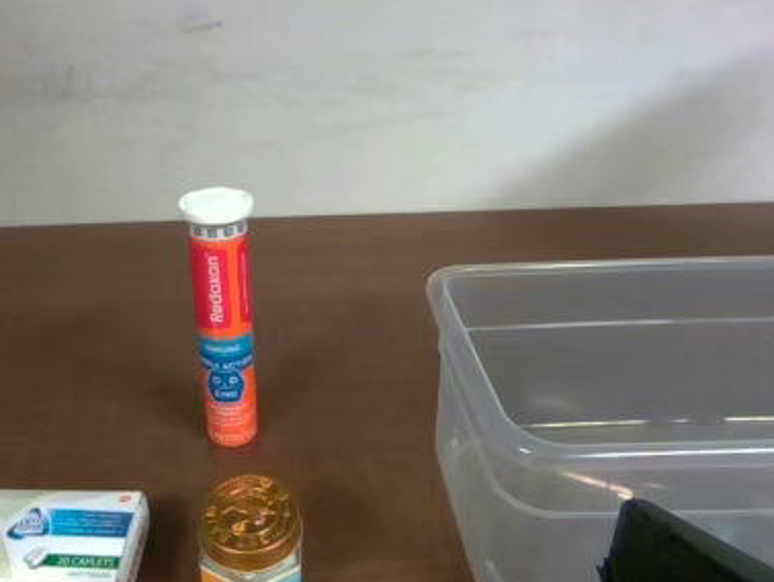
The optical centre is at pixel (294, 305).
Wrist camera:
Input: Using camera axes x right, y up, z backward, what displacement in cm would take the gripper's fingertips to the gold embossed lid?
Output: (-1.4, -4.9, -15.0)
